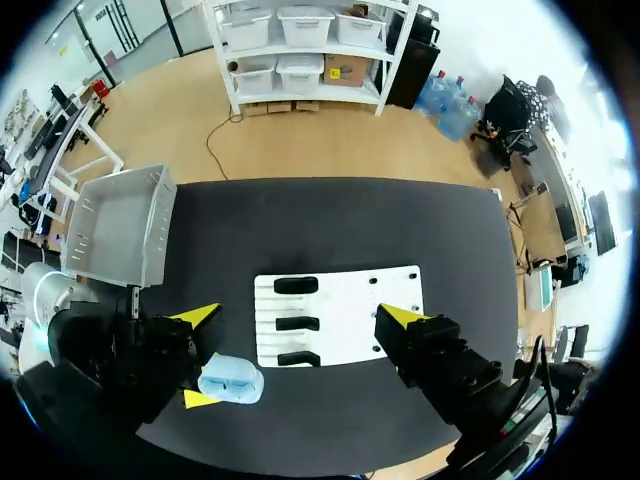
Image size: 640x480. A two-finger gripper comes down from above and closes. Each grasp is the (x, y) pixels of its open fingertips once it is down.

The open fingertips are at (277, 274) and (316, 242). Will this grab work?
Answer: No

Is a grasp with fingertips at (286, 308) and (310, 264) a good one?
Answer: Yes

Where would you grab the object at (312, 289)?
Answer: [[294, 269], [296, 301]]

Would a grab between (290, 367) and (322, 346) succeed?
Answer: No

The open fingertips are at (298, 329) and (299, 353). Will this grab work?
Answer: No

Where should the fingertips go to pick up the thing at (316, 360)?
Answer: [[298, 345], [299, 368]]

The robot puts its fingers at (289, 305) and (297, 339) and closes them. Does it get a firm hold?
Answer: Yes

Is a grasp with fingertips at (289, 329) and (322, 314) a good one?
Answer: No

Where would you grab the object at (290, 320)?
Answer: [[297, 309], [297, 335]]

